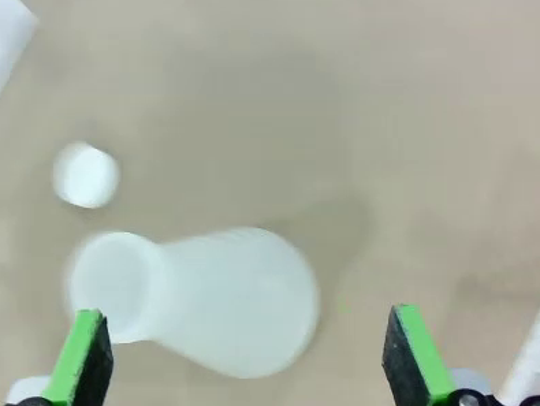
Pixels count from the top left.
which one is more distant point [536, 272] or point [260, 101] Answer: point [260, 101]
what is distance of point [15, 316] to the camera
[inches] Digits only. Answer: 16.7
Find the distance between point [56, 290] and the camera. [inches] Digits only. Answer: 16.2
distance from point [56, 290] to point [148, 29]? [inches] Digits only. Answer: 10.2
